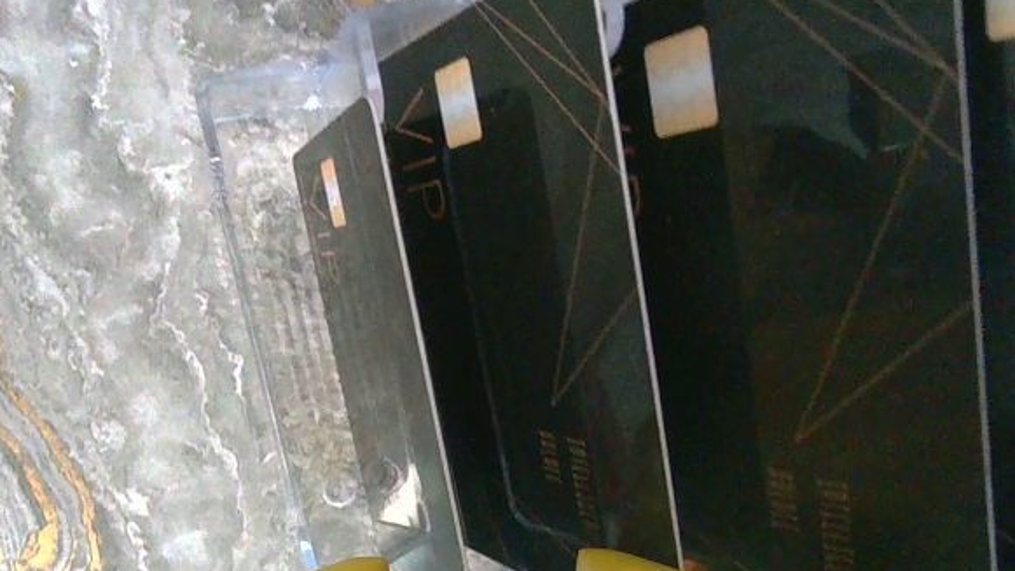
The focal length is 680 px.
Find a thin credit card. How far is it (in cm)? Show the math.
Pixel: (792, 91)
Edge pixels: (653, 330), (972, 310)
Span in the image = sqrt((972 - 653)**2 + (330 - 310)**2) = 320 px
True span ~ 3.4 cm
Depth = focal length * true span / span in the image = 680 * 3.4 / 320 = 7.2 cm
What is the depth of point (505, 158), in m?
0.095
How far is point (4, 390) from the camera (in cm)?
13.2
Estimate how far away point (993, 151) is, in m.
0.063
